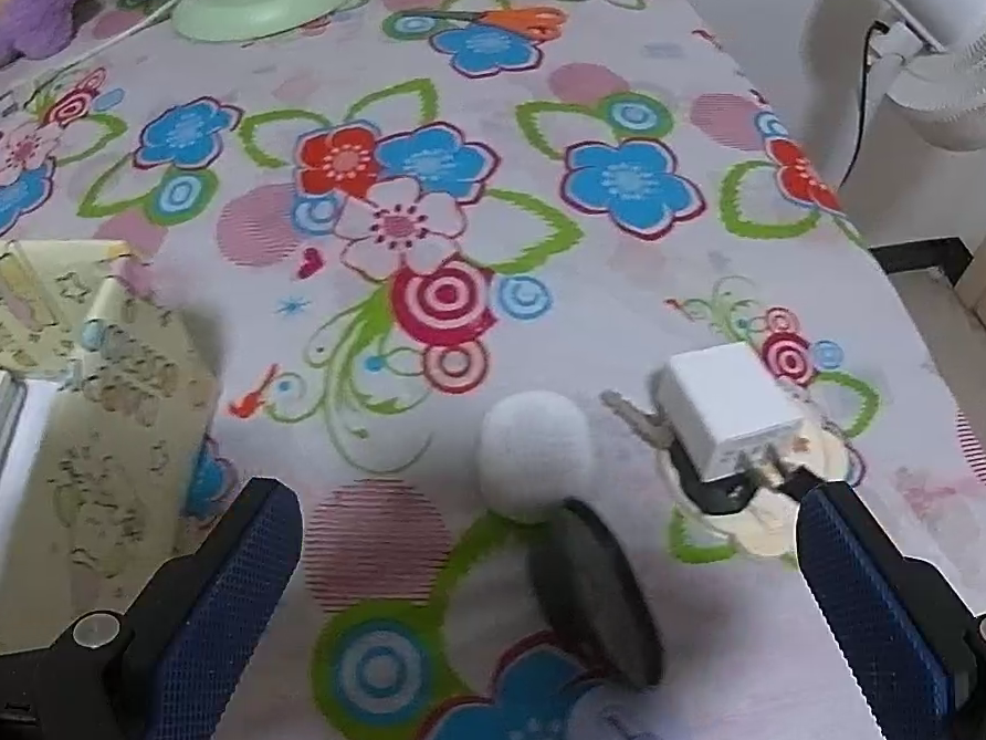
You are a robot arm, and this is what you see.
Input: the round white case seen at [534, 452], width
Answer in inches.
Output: 1.8 inches
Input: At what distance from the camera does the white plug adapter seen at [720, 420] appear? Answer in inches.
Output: 9.4 inches
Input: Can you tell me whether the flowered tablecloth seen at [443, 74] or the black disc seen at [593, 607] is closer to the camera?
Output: the black disc
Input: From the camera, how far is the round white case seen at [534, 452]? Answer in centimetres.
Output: 25.1 centimetres
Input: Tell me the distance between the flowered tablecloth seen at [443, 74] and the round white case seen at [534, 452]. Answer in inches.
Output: 11.4 inches
